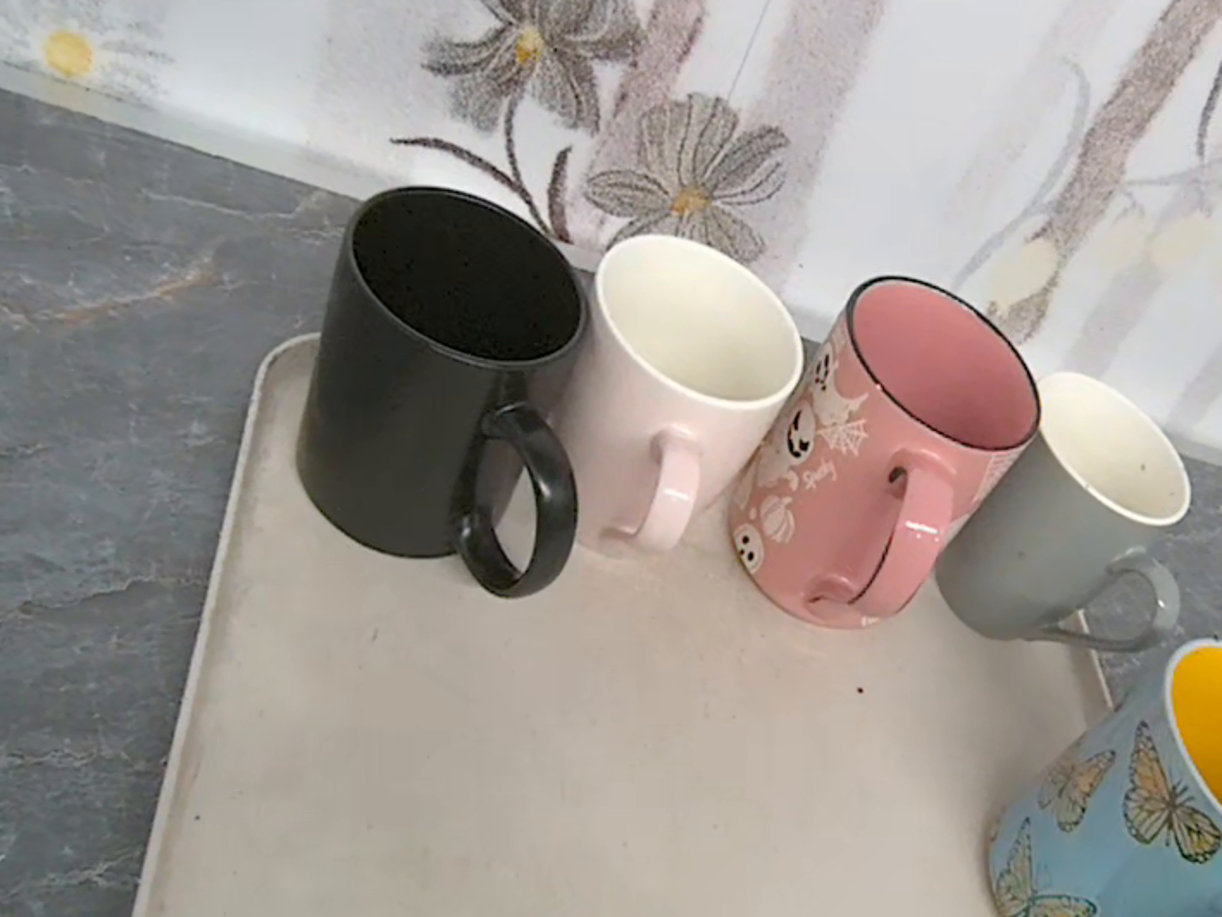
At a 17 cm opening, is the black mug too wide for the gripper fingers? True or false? false
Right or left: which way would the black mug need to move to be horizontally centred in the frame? right
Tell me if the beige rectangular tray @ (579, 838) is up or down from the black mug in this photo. down
